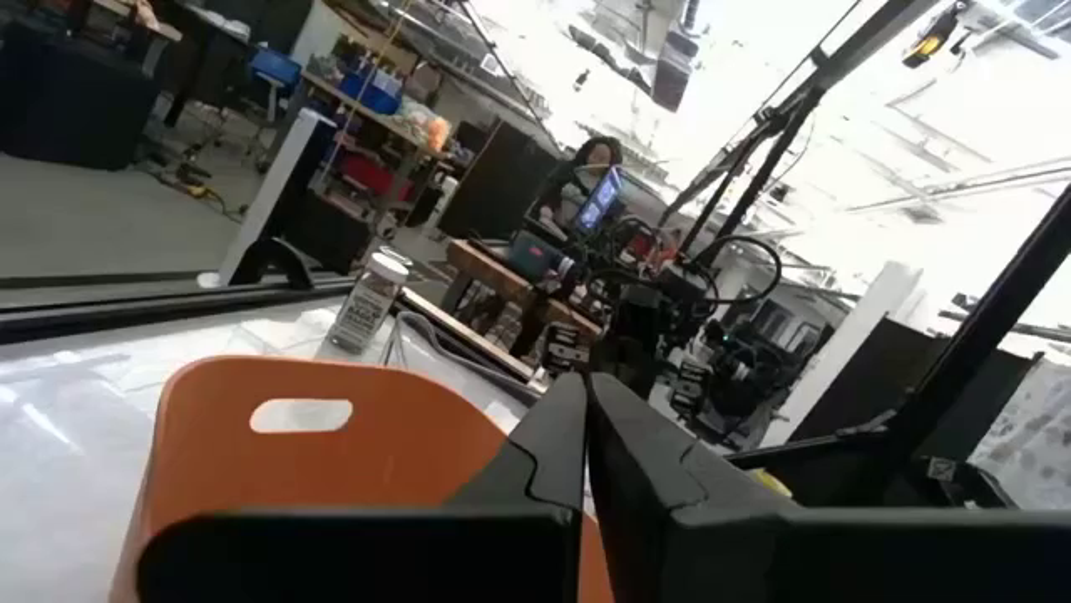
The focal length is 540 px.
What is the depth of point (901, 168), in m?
4.146
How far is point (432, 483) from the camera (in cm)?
32.4
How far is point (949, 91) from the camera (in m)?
3.256
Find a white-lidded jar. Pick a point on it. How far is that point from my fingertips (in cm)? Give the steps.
Where the fingertips would meet: at (589, 400), depth ≈ 11.0 cm
White-lidded jar: at (362, 315), depth ≈ 64.4 cm
Ahead = object depth − fingertip depth = 64.4 − 11.0 = 53.4 cm
Right of the fingertips ≈ -22.0 cm
Down from the fingertips ≈ -0.7 cm
Straight-line distance = √(ahead² + right² + down²) = √(53.4² + (-22.0)² + (-0.7)²) = 57.8 cm
